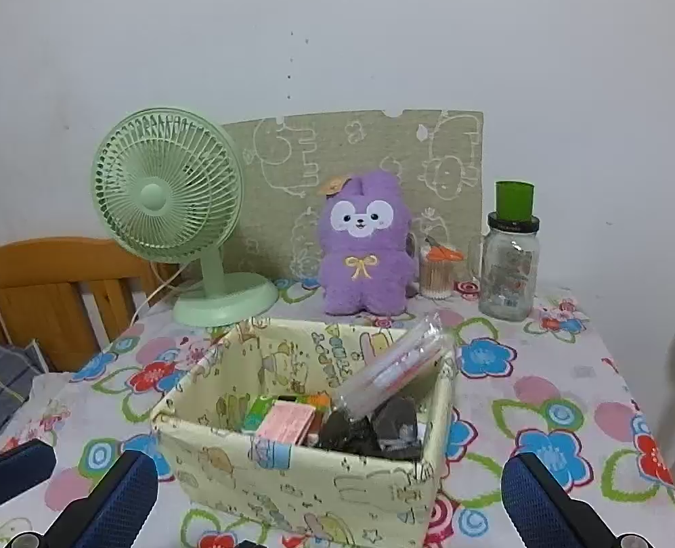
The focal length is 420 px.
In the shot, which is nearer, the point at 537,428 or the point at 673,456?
the point at 537,428

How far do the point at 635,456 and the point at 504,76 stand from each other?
0.541 metres

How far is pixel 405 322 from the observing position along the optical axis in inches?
22.05

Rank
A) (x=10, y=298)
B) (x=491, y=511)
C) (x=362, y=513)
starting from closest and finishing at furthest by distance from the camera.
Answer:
(x=362, y=513) < (x=491, y=511) < (x=10, y=298)

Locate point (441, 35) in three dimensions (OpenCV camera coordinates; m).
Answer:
(0.158, -0.371, 0.551)

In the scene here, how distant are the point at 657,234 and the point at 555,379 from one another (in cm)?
40.8

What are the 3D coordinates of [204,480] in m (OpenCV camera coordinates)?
(-0.097, 0.147, 0.263)

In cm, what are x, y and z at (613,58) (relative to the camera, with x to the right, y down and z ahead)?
(43.6, -36.6, 49.6)

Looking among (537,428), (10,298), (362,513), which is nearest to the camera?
(362,513)

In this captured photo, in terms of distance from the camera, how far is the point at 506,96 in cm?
56.6

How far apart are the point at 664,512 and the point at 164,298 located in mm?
777

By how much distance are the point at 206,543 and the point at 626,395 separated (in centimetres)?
44.5

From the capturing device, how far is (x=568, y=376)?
16.25 inches

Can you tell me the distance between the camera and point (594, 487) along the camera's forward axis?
10.49 inches

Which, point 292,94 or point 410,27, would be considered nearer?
point 410,27

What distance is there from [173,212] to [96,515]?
0.466 metres

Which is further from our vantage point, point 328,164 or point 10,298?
point 10,298

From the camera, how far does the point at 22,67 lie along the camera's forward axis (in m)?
0.665

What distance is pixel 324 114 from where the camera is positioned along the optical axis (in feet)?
2.077

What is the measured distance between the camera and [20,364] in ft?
2.663

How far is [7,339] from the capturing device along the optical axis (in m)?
0.979

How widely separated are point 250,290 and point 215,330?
0.316 feet

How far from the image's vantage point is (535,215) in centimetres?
62.2
